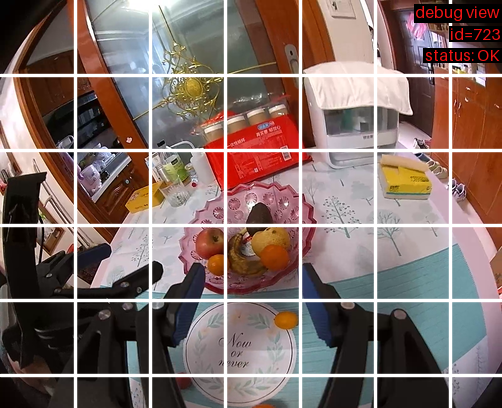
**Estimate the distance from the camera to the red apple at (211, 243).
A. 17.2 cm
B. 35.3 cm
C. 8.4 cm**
B.

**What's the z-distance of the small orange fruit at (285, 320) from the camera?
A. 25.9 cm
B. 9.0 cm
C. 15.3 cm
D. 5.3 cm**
A.

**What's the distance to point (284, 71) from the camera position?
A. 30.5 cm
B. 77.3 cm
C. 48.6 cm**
C.

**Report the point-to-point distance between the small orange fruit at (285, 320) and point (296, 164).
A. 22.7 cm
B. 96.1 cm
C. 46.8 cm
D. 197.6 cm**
C.

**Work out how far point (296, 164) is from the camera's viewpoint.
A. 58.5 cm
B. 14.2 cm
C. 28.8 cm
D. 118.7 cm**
A.

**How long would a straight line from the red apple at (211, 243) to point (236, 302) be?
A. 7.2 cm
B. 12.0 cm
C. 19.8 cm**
B.

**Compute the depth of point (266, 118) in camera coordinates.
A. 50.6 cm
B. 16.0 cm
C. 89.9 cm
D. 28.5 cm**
A.

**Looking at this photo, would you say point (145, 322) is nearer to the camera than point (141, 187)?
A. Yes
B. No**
A.

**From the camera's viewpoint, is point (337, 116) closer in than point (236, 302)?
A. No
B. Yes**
A.

